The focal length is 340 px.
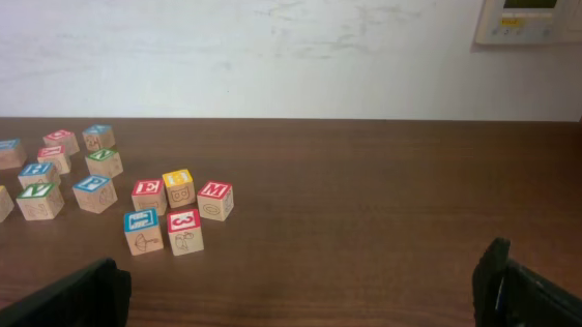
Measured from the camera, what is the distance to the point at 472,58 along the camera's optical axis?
578 mm

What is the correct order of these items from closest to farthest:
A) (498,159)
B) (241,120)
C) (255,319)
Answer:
(255,319)
(498,159)
(241,120)

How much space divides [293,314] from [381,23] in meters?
0.47

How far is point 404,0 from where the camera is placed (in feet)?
1.74

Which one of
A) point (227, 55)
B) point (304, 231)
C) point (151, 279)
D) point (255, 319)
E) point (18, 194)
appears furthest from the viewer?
point (227, 55)

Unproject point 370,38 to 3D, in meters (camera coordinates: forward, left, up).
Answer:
(0.559, -0.132, 0.209)

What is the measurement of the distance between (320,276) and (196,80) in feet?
1.39

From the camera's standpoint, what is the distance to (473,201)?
418mm

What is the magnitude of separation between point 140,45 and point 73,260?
380 millimetres

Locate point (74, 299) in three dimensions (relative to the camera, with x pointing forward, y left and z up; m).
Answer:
(0.070, 0.046, -0.029)

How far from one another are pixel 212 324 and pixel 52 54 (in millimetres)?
555

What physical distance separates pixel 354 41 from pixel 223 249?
0.41 meters

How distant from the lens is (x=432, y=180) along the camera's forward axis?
0.46 meters

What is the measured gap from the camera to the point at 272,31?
55.0cm

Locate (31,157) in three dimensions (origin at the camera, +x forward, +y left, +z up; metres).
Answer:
(0.490, 0.388, 0.009)

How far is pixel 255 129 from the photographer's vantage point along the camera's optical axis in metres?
0.58

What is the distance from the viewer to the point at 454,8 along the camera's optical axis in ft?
1.76

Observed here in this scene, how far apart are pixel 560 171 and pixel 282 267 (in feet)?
1.43

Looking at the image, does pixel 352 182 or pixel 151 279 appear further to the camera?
pixel 352 182

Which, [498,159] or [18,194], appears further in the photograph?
[498,159]

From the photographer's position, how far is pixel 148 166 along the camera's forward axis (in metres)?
0.47

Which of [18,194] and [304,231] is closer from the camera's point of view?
[304,231]

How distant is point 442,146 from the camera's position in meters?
0.55
